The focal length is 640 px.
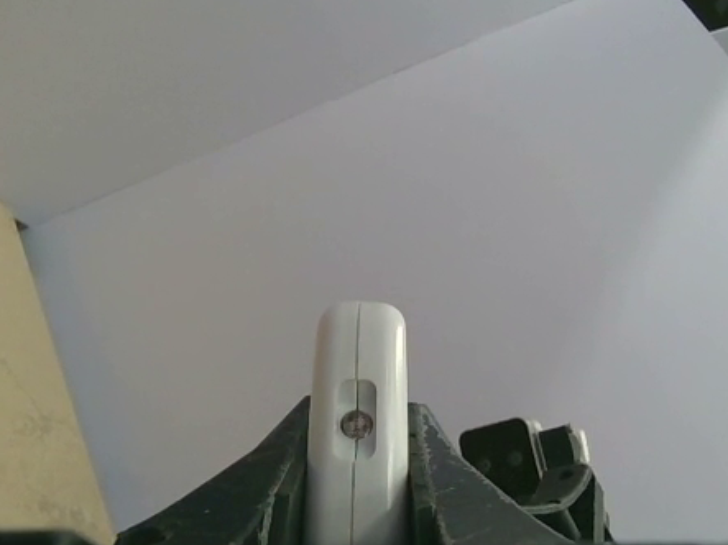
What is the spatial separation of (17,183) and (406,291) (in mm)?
466

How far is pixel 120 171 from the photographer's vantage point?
2.700 feet

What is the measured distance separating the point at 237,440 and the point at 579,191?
20.26 inches

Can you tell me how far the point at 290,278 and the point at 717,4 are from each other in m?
2.306

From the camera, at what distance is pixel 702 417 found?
691 millimetres

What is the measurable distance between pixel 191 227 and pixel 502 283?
395mm

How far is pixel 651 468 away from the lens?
2.224ft

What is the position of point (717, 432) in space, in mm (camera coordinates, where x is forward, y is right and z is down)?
(684, 397, 180)

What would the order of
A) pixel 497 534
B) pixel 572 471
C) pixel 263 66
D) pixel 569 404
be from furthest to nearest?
pixel 263 66
pixel 569 404
pixel 572 471
pixel 497 534

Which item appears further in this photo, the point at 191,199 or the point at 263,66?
the point at 191,199

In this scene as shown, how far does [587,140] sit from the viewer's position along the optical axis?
0.823m

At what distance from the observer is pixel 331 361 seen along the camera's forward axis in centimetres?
11.2

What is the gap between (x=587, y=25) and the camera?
88.4cm

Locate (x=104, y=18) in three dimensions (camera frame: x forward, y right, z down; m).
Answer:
(0.620, -0.239, -0.234)

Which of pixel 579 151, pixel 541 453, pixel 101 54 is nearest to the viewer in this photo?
pixel 541 453

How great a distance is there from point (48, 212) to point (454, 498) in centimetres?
85.5

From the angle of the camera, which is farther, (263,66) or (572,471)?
(263,66)

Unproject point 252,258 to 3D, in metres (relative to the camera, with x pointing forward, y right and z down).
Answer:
(0.806, -0.137, -0.016)

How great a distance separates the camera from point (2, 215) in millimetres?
758

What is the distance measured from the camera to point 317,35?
0.757m

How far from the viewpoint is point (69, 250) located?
830 millimetres

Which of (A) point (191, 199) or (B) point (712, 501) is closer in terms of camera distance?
(B) point (712, 501)

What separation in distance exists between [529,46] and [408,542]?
88.4cm
